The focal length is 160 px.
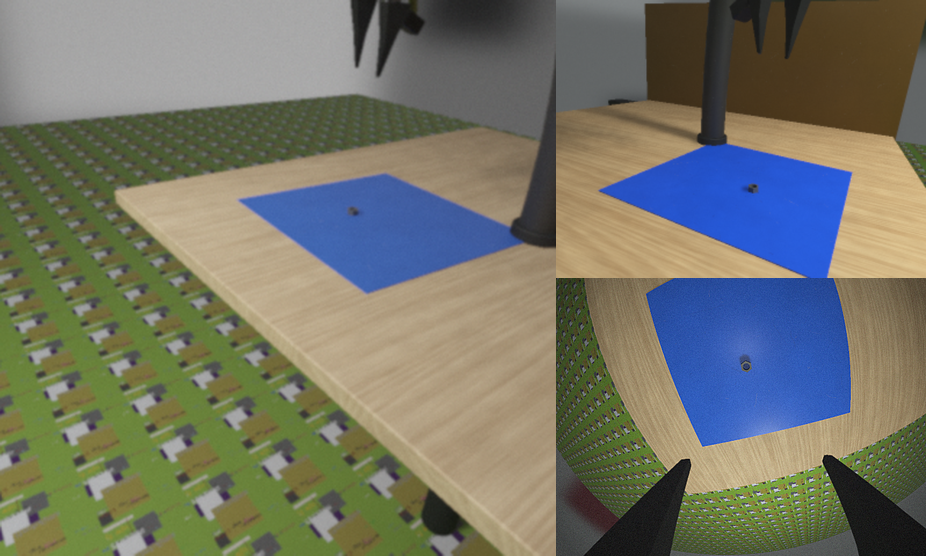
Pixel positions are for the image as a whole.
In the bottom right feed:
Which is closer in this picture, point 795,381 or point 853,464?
point 795,381

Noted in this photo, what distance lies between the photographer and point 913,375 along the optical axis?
0.263 metres

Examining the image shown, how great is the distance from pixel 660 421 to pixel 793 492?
184.5 centimetres

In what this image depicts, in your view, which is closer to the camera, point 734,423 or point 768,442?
point 734,423

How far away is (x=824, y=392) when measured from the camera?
0.311 m

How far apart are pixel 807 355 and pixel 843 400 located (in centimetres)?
14.2

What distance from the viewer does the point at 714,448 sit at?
1.279 ft

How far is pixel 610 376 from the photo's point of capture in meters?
1.107

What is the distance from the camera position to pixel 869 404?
1.043 feet

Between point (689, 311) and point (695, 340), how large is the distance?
0.206 feet

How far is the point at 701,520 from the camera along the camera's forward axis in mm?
2150

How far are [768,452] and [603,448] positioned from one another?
7.544ft

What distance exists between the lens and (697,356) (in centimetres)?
28.6

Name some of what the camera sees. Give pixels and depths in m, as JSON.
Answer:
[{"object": "nut", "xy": [746, 369], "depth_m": 0.290}]

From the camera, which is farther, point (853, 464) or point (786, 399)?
point (853, 464)

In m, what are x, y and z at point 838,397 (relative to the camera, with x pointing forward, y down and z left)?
(0.314, -0.044, -0.222)

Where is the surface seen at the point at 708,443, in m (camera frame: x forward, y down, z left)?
(0.381, 0.066, 0.081)

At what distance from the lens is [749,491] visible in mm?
1700
